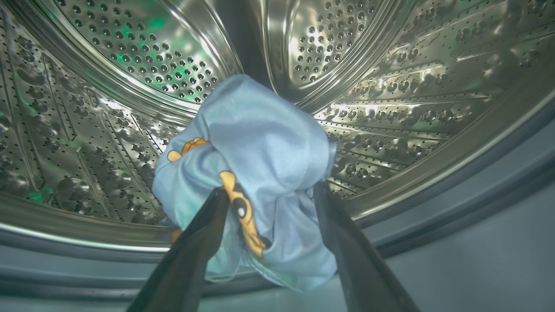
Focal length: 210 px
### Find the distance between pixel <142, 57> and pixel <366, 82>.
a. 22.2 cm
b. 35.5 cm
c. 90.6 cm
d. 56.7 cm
b

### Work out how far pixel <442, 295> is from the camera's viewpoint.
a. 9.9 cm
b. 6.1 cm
a

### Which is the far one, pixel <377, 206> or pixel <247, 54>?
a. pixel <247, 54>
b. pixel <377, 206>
a

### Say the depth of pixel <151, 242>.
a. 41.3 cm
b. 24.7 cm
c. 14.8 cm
c

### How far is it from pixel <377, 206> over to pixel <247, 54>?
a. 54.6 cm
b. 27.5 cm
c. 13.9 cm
b

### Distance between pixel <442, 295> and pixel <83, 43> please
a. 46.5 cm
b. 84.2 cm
a

